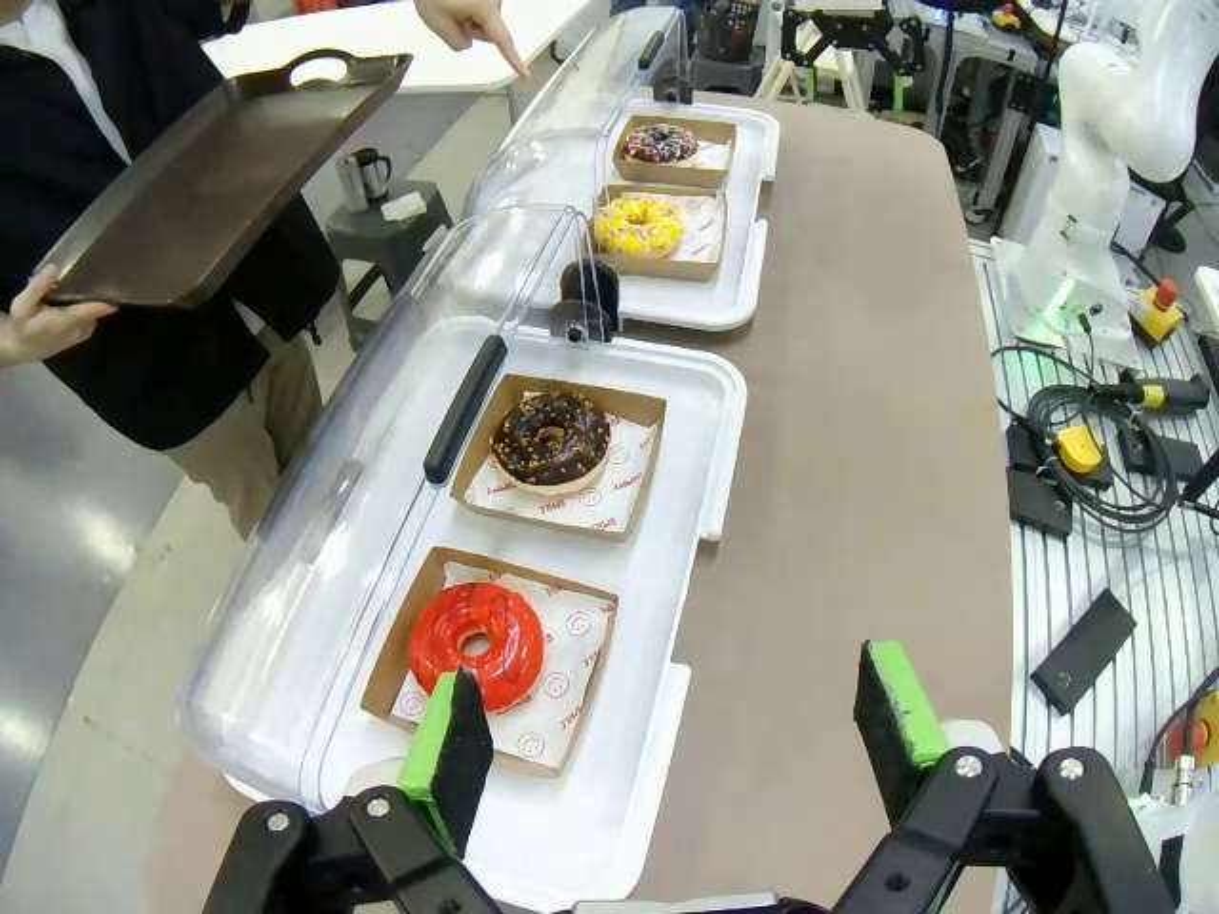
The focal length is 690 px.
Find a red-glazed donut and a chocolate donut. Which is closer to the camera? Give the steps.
Red-glazed donut: at (467, 610), depth ~ 45.0 cm
Chocolate donut: at (553, 442), depth ~ 53.3 cm
Compare the depths: 45.0 < 53.3
Answer: red-glazed donut
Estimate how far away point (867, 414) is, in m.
0.59
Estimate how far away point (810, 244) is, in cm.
72.4
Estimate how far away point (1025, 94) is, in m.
1.67
